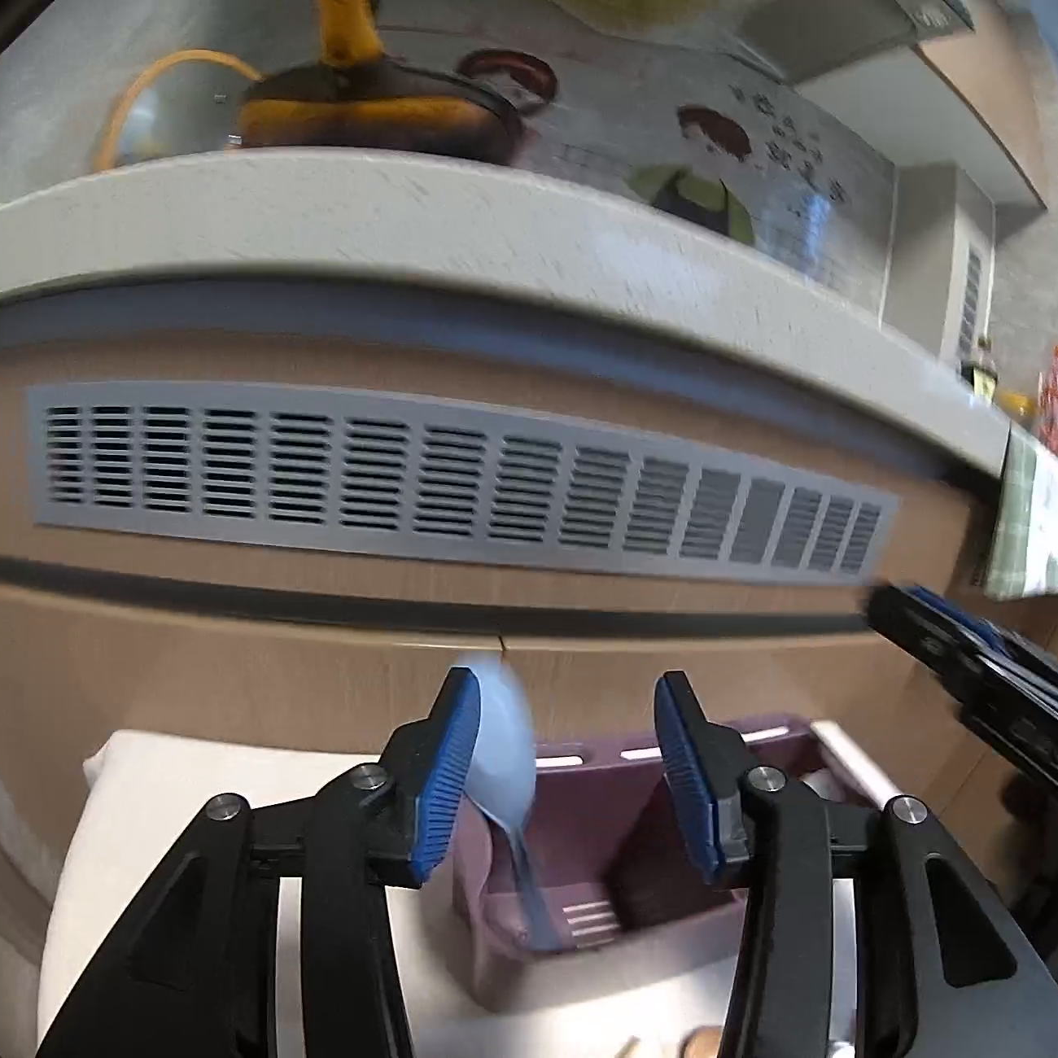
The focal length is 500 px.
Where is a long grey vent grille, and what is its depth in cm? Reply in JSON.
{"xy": [360, 472], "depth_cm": 22.0}
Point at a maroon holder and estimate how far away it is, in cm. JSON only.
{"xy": [632, 912], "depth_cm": 21.4}
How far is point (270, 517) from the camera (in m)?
0.21
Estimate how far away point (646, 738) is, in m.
0.21
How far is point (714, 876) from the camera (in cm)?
6.6
